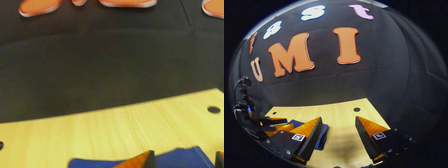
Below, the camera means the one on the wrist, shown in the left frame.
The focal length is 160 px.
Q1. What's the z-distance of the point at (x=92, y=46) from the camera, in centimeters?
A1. 38.9 centimeters

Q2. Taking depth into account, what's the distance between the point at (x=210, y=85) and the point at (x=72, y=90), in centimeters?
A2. 51.8 centimeters

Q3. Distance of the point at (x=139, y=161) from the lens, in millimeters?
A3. 123 millimeters

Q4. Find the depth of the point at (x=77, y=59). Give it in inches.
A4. 16.0 inches

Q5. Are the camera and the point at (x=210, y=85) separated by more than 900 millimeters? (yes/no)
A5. no

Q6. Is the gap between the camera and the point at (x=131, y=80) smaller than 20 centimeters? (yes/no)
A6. no

